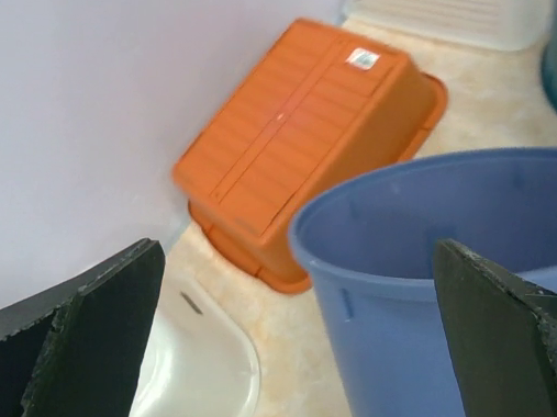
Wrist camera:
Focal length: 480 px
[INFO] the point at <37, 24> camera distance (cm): 52.9
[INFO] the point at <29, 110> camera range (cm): 56.2
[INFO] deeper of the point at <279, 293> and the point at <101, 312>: point at <279, 293>
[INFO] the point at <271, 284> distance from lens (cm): 65.4
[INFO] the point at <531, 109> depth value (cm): 59.5
